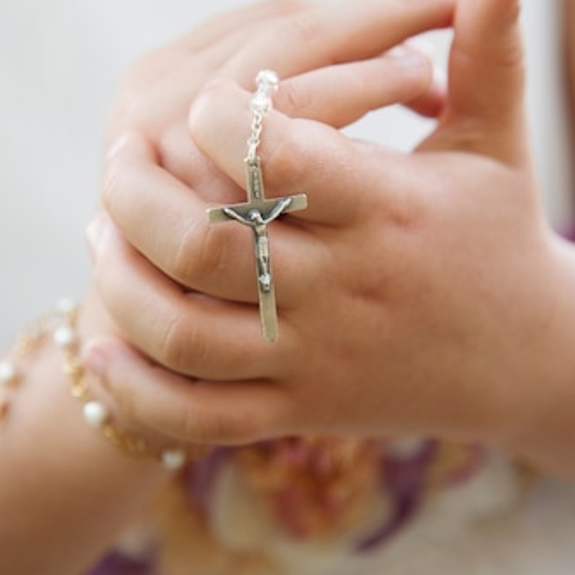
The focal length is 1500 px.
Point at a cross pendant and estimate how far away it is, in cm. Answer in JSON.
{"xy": [260, 236], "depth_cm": 28.8}
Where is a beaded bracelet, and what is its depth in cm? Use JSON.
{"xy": [76, 381], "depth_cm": 33.4}
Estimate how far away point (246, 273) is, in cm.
30.1
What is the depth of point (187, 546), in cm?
38.8
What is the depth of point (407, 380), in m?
0.326
